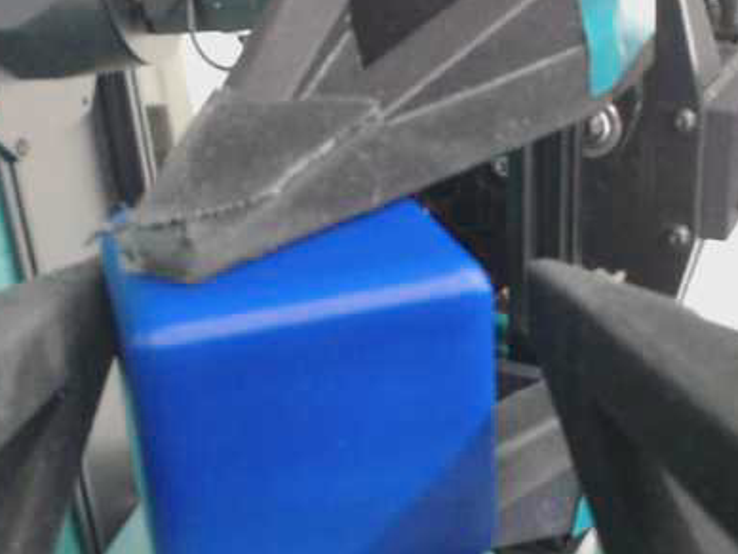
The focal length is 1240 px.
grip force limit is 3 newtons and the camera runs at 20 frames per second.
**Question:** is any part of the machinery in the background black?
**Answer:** yes, there are black machine parts in the background.

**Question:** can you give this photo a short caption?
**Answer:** a shiny blue block up close among dark gripper fingers, with machinery behind.

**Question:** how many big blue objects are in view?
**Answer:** there's just one big blue object.

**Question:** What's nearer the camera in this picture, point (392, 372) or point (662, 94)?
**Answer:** point (392, 372)

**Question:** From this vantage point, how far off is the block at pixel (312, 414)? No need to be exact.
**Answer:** About 13 cm.

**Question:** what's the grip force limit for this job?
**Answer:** the grip force limit is 3 newtons.

